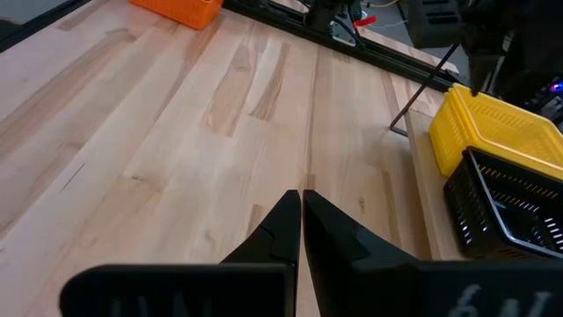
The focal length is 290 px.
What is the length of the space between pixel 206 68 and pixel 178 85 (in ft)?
0.201

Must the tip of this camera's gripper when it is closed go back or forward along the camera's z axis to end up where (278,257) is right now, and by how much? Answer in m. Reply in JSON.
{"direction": "back", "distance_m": 0.050}

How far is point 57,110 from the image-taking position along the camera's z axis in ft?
0.956

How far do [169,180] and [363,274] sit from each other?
0.856ft

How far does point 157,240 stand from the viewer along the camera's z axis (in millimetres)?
243

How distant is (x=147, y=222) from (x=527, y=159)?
380 millimetres

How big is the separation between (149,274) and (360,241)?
0.047 meters

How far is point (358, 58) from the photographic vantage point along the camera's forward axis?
0.590m

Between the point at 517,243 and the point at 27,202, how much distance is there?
0.395 m

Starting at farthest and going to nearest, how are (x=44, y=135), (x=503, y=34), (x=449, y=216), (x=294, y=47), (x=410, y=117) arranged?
(x=294, y=47) → (x=410, y=117) → (x=449, y=216) → (x=44, y=135) → (x=503, y=34)

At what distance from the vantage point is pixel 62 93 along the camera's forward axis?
0.307 meters

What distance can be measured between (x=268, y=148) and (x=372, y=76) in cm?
32.4

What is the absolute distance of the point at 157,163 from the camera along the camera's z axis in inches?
11.39

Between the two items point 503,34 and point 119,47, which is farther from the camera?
point 119,47

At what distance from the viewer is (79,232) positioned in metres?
0.227

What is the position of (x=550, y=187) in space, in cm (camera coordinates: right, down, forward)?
(29.4, 3.2, 30.9)

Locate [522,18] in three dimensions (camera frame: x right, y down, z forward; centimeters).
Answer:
(18.6, -10.6, 21.8)

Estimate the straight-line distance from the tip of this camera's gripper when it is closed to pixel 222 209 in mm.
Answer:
187

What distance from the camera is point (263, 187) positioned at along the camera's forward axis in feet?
1.025

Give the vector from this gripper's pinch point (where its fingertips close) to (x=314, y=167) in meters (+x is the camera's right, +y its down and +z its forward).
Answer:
(0.032, -0.007, 0.246)

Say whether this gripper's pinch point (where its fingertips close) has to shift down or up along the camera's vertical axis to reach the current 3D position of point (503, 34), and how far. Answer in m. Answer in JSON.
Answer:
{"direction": "up", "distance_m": 0.121}

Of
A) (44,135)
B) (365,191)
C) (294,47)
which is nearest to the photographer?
(44,135)

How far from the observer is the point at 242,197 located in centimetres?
29.6

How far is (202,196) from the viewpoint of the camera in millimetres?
282

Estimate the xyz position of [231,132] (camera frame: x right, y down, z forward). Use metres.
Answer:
(-0.058, -0.031, 0.349)

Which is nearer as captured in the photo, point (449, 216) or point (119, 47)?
point (449, 216)

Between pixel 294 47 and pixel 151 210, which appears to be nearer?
pixel 151 210
